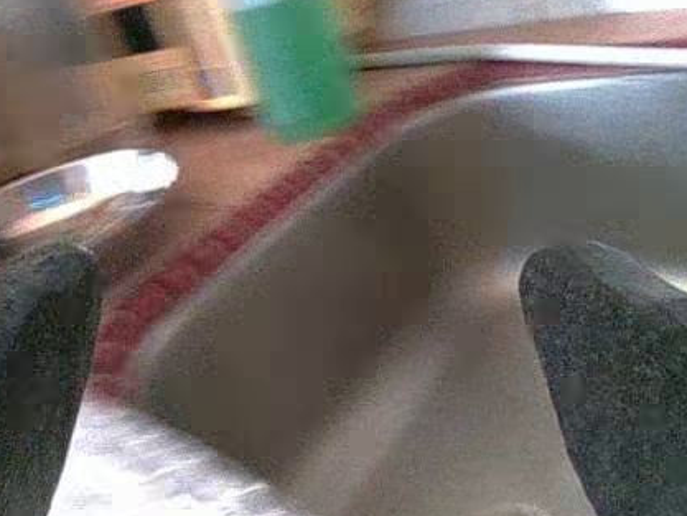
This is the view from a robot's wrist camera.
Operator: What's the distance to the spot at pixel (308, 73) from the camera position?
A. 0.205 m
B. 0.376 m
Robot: B
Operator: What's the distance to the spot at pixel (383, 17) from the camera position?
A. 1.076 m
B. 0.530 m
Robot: B
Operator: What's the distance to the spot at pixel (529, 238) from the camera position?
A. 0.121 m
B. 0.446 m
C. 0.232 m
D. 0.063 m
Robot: B
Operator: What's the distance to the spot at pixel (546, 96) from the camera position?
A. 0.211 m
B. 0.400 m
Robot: B
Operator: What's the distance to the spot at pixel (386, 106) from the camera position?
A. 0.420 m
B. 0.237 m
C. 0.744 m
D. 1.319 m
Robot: A
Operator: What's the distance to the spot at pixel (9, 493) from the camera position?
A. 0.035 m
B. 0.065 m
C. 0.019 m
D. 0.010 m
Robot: B
